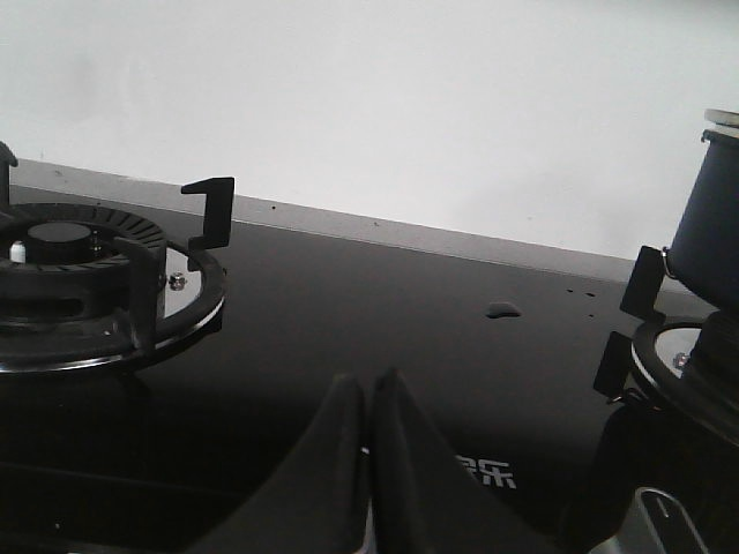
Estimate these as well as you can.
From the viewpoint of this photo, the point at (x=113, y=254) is 327mm away.
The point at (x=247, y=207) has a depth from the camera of 534mm.
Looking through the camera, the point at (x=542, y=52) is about 527mm away.
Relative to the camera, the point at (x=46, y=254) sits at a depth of 293mm.
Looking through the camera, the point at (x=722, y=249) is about 296mm away.
